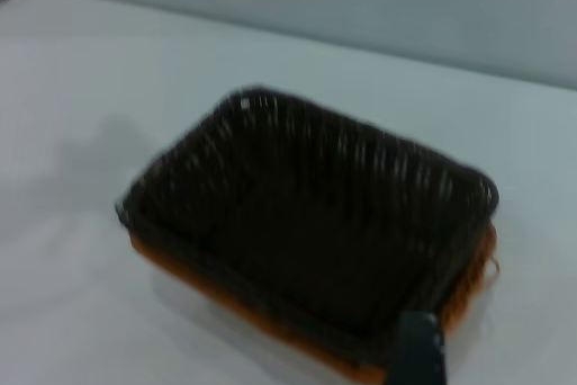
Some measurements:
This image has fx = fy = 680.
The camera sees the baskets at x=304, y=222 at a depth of 0.70 m.
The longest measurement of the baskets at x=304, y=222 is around 0.29 m.
